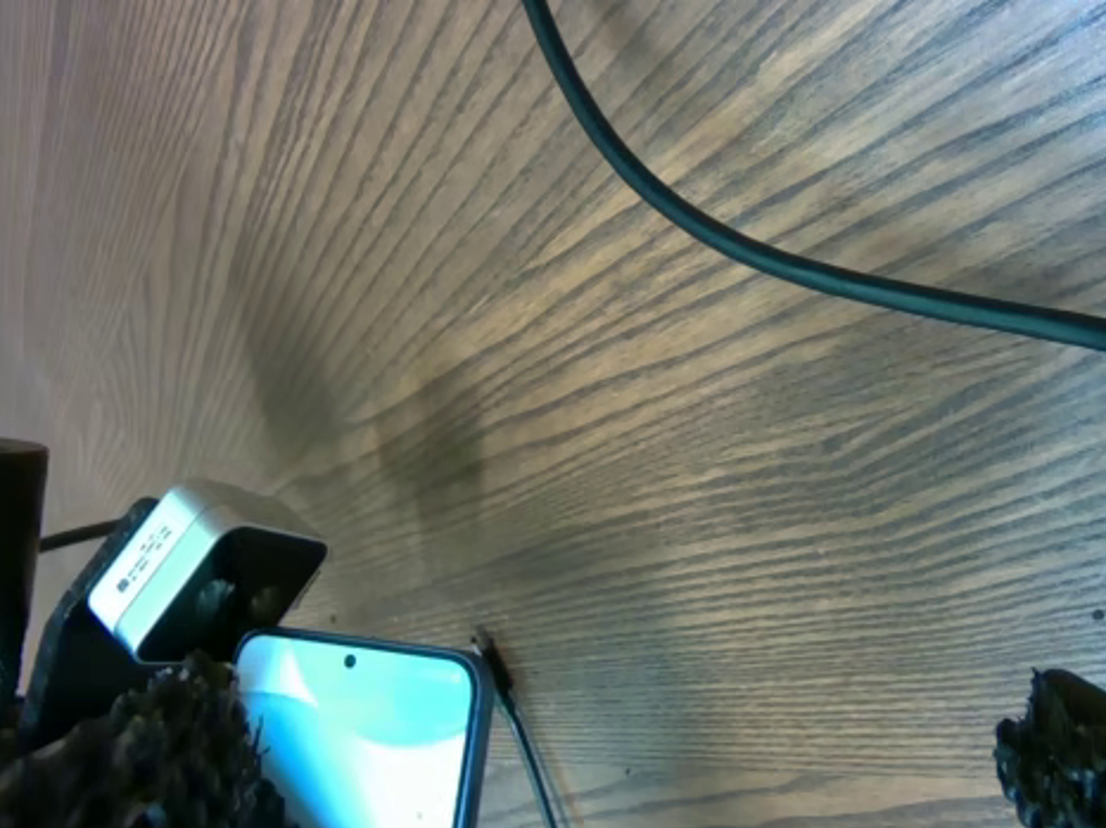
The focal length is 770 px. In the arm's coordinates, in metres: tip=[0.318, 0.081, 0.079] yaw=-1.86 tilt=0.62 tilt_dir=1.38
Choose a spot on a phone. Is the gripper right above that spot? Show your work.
Phone: pixel (366, 708)
Where the gripper would land: (907, 427)
Offset right in the image: about -0.096 m
Offset up in the image: about -0.074 m
Image right, in the arm's axes = (cos(yaw), sin(yaw)) = (cos(-1.86), sin(-1.86)) = (-0.285, -0.958)
Image up, in the arm's axes = (-sin(yaw), cos(yaw)) = (0.958, -0.285)
Move = offset right * image right + offset up * image up = -0.096 * (-0.285, -0.958) + (-0.074) * (0.958, -0.285) = (-0.044, 0.113) m
New position = tip + move = (0.318, 0.081) + (-0.044, 0.113) = (0.274, 0.194) m
Distance to move = sqrt((-0.044)^2 + 0.113^2) = 0.121 m
Lined up (within 0.02 m)? 0.121 >= 0.02, so no
